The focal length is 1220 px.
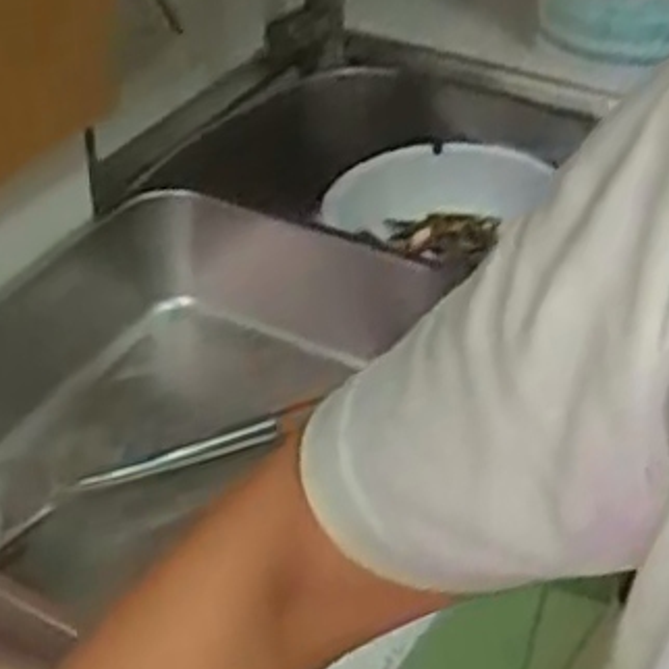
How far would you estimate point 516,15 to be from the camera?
147.7 cm

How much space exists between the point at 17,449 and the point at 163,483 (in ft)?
0.371

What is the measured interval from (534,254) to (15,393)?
23.31 inches

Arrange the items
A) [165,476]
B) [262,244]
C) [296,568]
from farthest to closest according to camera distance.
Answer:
[262,244] > [165,476] > [296,568]

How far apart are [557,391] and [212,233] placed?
0.676 m

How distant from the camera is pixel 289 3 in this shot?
129.8cm

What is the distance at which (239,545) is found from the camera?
0.395 meters

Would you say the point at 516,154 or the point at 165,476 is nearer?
the point at 165,476

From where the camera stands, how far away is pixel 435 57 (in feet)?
4.520

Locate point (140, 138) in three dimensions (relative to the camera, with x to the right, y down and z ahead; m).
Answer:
(-0.192, -0.191, 1.202)

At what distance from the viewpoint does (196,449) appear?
2.648 feet

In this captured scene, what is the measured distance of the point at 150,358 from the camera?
3.024 feet

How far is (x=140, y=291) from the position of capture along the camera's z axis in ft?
3.079

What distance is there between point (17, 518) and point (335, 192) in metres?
0.604

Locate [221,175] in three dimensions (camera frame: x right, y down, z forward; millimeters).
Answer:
(-121, -166, 1299)

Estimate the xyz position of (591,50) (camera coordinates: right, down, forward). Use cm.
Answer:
(24.2, -26.9, 124.0)

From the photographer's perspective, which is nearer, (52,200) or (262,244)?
(52,200)

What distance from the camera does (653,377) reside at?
30.4cm

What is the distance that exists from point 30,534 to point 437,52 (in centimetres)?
82.9

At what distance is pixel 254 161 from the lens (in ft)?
4.310

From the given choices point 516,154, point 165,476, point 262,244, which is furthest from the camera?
point 516,154

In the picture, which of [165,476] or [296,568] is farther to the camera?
[165,476]

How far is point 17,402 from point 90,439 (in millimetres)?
59
